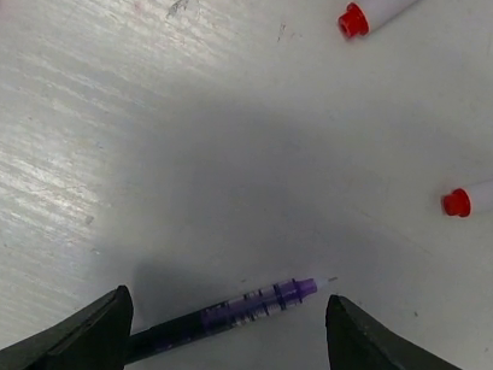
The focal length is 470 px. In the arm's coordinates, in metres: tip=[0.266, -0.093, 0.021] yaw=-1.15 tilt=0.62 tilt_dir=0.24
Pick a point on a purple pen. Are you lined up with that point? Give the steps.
Purple pen: at (271, 299)
Spot straight below the gripper: (225, 288)
Gap right in the picture ≈ 0.016 m
Gap up in the picture ≈ -0.002 m
Picture right, in the arm's axes = (cos(yaw), sin(yaw)) = (cos(-1.15), sin(-1.15)) = (0.408, -0.913)
Picture up, in the arm's axes = (-sin(yaw), cos(yaw)) = (0.913, 0.408)
Move = gap right · picture right + gap up · picture up = 0.016 · (0.408, -0.913) + (-0.002) · (0.913, 0.408) = (0.005, -0.015) m
New position = tip + move = (0.266, -0.093) + (0.005, -0.015) = (0.271, -0.108) m
Distance to move = √(0.005² + (-0.015)²) = 0.016 m
Lined up (within 0.02 m)? 0.016 < 0.02, so yes
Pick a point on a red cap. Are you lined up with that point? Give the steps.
Red cap: at (352, 22)
Spot straight below the gripper: (225, 288)
Gap right in the picture ≈ 0.035 m
Gap up in the picture ≈ 0.084 m
Picture right, in the arm's axes = (cos(yaw), sin(yaw)) = (cos(-1.15), sin(-1.15)) = (0.408, -0.913)
Picture up, in the arm's axes = (-sin(yaw), cos(yaw)) = (0.913, 0.408)
Move = gap right · picture right + gap up · picture up = 0.035 · (0.408, -0.913) + 0.084 · (0.913, 0.408) = (0.091, 0.002) m
New position = tip + move = (0.266, -0.093) + (0.091, 0.002) = (0.357, -0.091) m
Distance to move = √(0.091² + 0.002²) = 0.091 m
Lined up (within 0.02 m)? 0.091 ≥ 0.02, so no
